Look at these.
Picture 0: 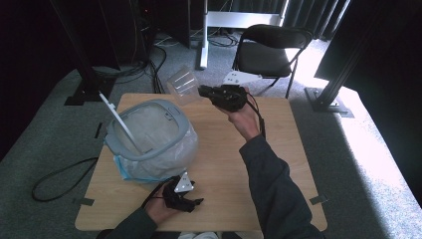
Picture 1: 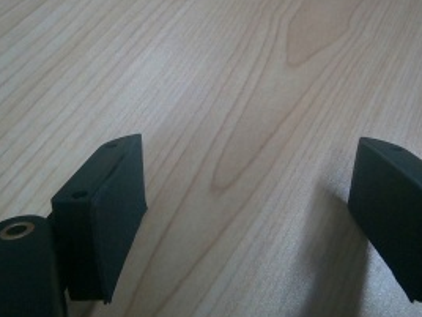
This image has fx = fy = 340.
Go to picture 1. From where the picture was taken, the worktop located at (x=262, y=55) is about 137 mm away.
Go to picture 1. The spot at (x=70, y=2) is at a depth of 151 mm.
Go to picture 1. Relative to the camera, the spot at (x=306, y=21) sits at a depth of 146 mm.
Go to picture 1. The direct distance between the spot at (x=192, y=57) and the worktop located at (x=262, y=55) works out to 28 mm.
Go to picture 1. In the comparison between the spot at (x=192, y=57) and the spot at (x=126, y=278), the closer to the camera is the spot at (x=126, y=278).
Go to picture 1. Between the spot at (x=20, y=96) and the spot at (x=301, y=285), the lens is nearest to the spot at (x=301, y=285).
